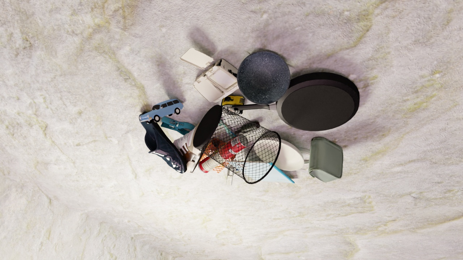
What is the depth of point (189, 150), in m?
1.12
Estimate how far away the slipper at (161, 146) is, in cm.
119.7
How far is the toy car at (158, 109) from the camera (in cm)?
106.1
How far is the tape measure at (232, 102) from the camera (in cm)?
101.8
